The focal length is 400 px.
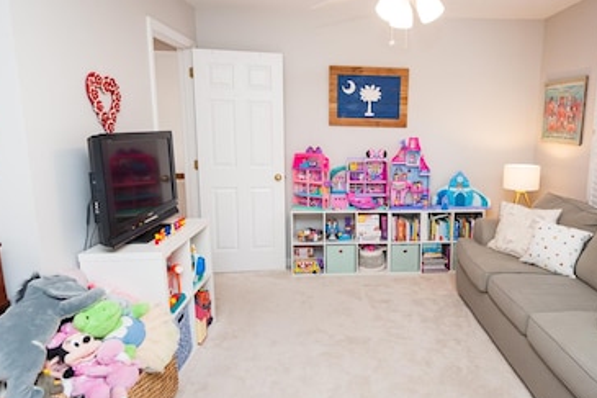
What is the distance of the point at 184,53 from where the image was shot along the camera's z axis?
3.86 meters

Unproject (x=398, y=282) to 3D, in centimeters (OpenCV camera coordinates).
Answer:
(96, 78, 361)

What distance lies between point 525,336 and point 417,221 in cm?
187

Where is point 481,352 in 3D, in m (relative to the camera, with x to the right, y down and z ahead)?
(1.20, 0.99, 2.41)

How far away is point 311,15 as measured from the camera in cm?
386

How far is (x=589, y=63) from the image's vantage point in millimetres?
2896

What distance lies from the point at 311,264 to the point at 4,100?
2.64 meters

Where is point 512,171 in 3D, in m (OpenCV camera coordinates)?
(2.04, -0.26, 3.45)

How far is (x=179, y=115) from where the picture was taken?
4513 mm

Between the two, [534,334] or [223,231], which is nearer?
[534,334]

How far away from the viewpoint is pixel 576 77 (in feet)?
10.1

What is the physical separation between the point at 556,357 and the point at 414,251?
85.3 inches

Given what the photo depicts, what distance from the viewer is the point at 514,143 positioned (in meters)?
3.88

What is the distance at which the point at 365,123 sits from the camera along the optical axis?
4.00m

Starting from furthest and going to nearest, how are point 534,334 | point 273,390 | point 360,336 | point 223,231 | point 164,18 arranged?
1. point 223,231
2. point 164,18
3. point 360,336
4. point 273,390
5. point 534,334

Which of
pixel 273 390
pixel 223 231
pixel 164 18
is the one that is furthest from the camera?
pixel 223 231

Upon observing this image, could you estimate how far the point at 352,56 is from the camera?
3911 mm

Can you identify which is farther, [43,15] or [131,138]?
[131,138]

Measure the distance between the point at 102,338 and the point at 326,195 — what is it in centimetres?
229

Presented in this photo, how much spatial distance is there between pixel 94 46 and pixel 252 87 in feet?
5.22

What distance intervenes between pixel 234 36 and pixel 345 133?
4.62 feet

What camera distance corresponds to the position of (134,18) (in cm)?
289

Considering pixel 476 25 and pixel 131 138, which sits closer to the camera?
pixel 131 138
